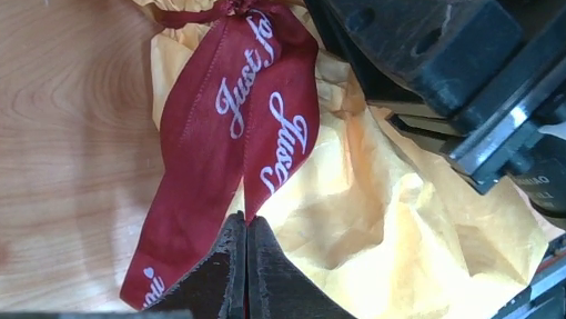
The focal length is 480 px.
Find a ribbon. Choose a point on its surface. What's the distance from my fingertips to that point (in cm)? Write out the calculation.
Where the fingertips would meet: at (247, 224), depth ~ 14.9 cm
Ribbon: at (241, 105), depth ~ 14.8 cm
Ahead = object depth - fingertip depth = 14.8 - 14.9 = -0.1 cm
Right of the fingertips ~ -0.2 cm
Down from the fingertips ~ -3.7 cm
Distance = sqrt(ahead**2 + right**2 + down**2) = sqrt((-0.1)**2 + (-0.2)**2 + (-3.7)**2) = 3.7 cm
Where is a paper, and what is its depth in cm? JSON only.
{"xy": [421, 252], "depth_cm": 16.4}
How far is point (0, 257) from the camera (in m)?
0.175
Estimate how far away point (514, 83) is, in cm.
9.7
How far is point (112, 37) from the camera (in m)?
0.190
